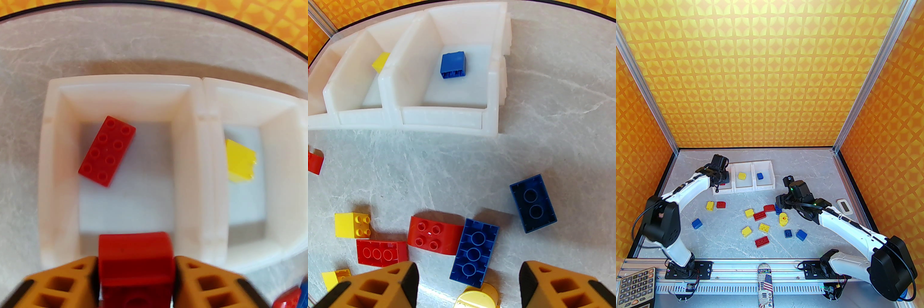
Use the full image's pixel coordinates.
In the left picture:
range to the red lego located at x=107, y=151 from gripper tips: 114 millimetres.
